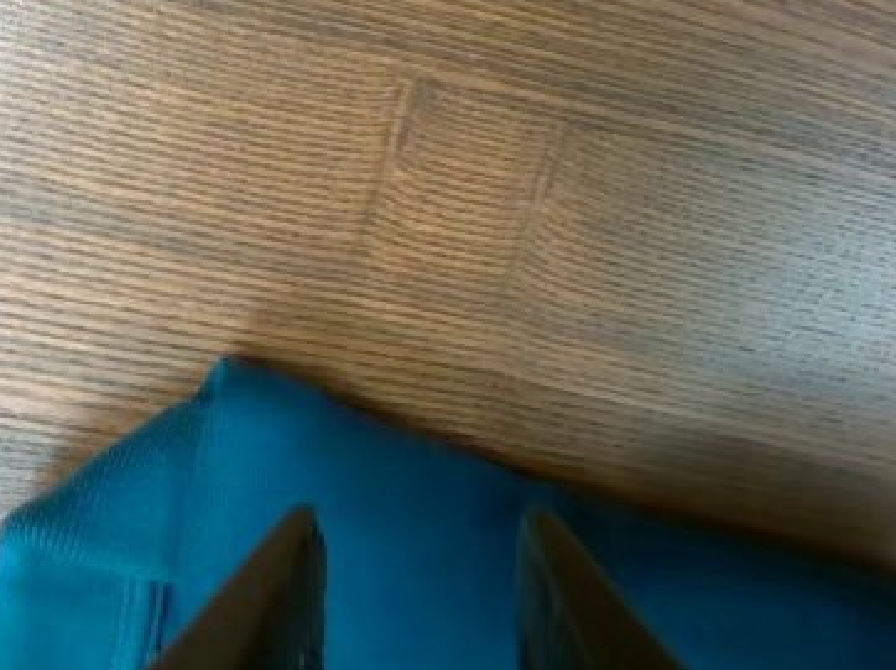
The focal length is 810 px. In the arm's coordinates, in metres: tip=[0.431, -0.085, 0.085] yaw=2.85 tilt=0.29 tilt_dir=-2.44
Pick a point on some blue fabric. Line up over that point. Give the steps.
Blue fabric: pixel (790, 629)
Spot straight below the gripper: (357, 321)
Offset right in the image ~ 0.103 m
Offset up in the image ~ -0.075 m
Image right, in the arm's axes = (cos(yaw), sin(yaw)) = (cos(2.85), sin(2.85)) = (-0.958, 0.287)
Image up, in the arm's axes = (-sin(yaw), cos(yaw)) = (-0.287, -0.958)
Move = offset right * image right + offset up * image up = 0.103 * (-0.958, 0.287) + (-0.075) * (-0.287, -0.958) = (-0.077, 0.101) m
Target = tip + move = (0.431, -0.085) + (-0.077, 0.101) = (0.354, 0.016) m
Length of the move = sqrt((-0.077)**2 + 0.101**2) = 0.127 m
Already lined up (within 0.02 m)? 0.127 >= 0.02, so no
